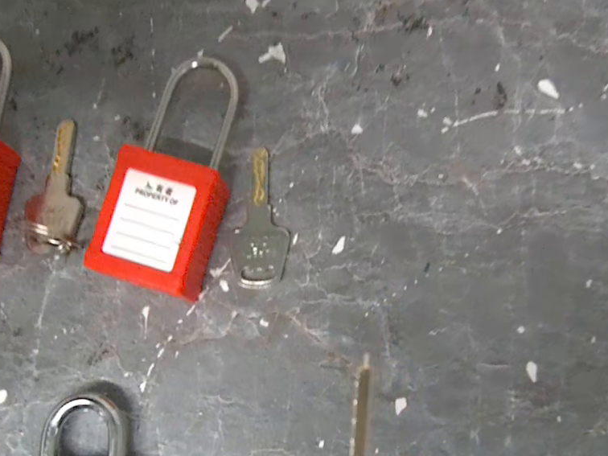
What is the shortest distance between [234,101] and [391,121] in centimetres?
6.2

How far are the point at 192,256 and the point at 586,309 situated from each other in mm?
148

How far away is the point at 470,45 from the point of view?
230 millimetres

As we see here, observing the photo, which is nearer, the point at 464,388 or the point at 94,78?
the point at 464,388

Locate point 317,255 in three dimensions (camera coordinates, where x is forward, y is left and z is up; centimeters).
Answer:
(21.4, -0.5, -1.1)

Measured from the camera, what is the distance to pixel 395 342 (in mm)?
202

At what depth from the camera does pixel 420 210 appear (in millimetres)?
214

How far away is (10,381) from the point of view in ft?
0.706

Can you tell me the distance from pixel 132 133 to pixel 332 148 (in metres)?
0.082

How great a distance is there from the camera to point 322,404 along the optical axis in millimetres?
199

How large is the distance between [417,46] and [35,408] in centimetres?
20.3

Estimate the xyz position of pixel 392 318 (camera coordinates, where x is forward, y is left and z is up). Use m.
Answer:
(0.204, -0.034, -0.033)

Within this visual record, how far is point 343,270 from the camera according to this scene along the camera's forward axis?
21.1 centimetres

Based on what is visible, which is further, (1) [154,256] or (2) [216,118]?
(2) [216,118]

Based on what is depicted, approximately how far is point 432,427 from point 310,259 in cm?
7.6

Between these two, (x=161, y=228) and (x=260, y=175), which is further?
(x=260, y=175)

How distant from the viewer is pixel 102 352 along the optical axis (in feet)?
0.702

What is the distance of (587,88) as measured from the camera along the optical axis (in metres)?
0.219

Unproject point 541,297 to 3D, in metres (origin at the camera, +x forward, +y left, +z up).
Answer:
(0.200, -0.090, -0.025)

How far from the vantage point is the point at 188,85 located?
23.9cm

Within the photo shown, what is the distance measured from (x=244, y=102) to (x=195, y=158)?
3.0 cm
